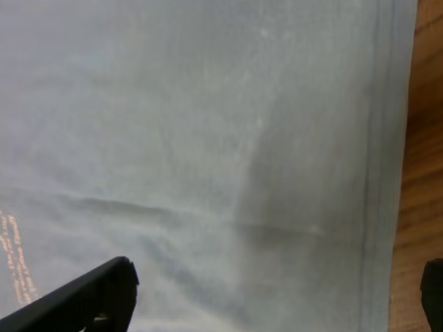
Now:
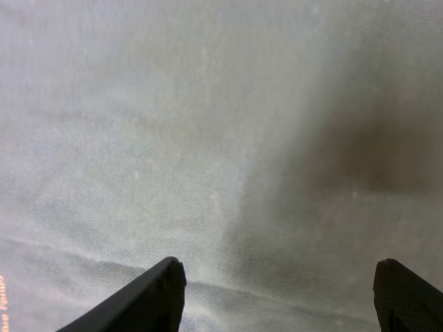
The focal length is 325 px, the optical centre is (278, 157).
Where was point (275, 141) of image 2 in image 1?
[194, 85]
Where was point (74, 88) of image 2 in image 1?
[43, 58]
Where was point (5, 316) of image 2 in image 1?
[20, 248]
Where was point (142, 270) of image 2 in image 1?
[111, 202]
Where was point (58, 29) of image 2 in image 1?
[24, 10]
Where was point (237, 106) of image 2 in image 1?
[163, 59]
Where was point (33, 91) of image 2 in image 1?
[14, 64]
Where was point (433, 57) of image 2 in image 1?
[303, 1]
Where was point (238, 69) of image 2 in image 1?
[160, 28]
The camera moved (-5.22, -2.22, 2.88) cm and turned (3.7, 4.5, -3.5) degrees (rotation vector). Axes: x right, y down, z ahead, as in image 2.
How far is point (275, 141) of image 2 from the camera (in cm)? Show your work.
Match in image 1: (194, 85)
Lens distortion: small
Corrected for the turn = (194, 85) rotated by (-3.7, -4.5, 3.5) degrees = (171, 100)
Shift in x = 171 − 275 = -104 px
Pixels from centre = 171 − 278 = -107 px
Depth = (focal length × move right − pixels from centre × move ahead) ÷ shift = (325 × (-5.22) − (-107) × 2.88) ÷ (-104) = (-1696.5 − (-308.16)) ÷ (-104) = -1388.34 ÷ (-104) = 13.3 cm
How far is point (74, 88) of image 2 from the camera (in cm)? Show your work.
Match in image 1: (43, 58)
Lens distortion: small
Corrected for the turn = (43, 58) rotated by (-3.7, -4.5, 3.5) degrees = (13, 60)
Shift in x = 13 − 74 = -61 px
Pixels from centre = 13 − 278 = -265 px
Depth = (focal length × move right − pixels from centre × move ahead) ÷ shift = (325 × (-5.22) − (-265) × 2.88) ÷ (-61) = (-1696.5 − (-763.2)) ÷ (-61) = -933.3 ÷ (-61) = 15.3 cm
